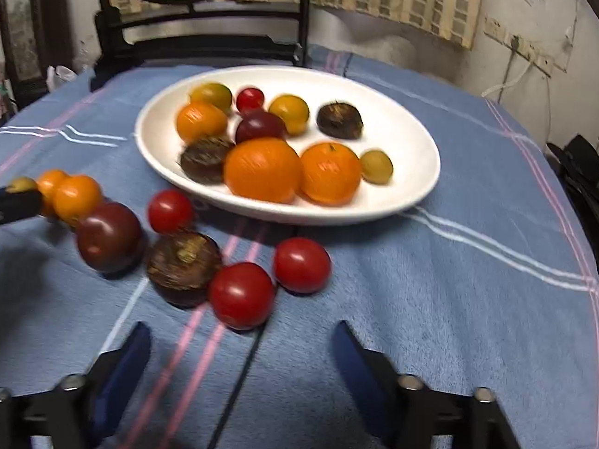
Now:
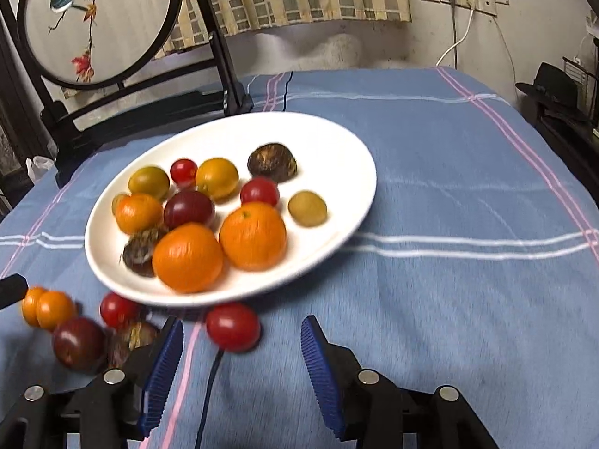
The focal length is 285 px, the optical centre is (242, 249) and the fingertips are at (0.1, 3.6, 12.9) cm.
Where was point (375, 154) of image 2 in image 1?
[437, 145]
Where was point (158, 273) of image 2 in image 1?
[229, 177]
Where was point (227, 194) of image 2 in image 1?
[296, 131]
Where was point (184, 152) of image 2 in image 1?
[247, 85]
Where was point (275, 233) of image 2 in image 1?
[356, 174]
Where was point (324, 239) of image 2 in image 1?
[388, 198]
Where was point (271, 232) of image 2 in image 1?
[353, 171]
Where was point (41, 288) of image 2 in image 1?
[63, 172]
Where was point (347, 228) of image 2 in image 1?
[411, 195]
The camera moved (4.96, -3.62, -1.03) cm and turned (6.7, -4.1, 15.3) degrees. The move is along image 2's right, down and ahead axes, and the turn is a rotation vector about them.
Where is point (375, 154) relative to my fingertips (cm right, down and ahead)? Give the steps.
Same point in image 1: (437, 145)
Lens distortion: too large to triangulate
Depth ≈ 25.5 cm
Right of the camera ≈ 13.4 cm
Down from the camera ≈ -9.7 cm
Offset = (right, down, depth) - fingertips = (13.4, -9.7, 25.5) - (0.1, 3.6, 12.9) = (13.3, -13.3, 12.6) cm
Between the fingers? no
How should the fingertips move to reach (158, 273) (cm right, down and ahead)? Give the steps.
Same point in image 1: (229, 177)
Lens distortion: small
Corrected for the turn = (229, 177) rotated by (-6.7, 4.1, -15.3) degrees = (236, 214)
Shift in x = 236 - 158 = 78 px
Pixels from centre = 236 - 242 = -6 px
Depth = (focal length · move right - pixels from centre · move ahead) / shift = (285 · 4.96 - (-6) · (-1.03)) / 78 = (1413.6 - 6.18) / 78 = 1407.42 / 78 = 18.0 cm
Right of the camera ≈ -5.5 cm
Down from the camera ≈ 1.5 cm
Offset = (right, down, depth) - fingertips = (-5.5, 1.5, 18.0) - (0.1, 3.6, 12.9) = (-5.6, -2.1, 5.1) cm
Between the fingers? no
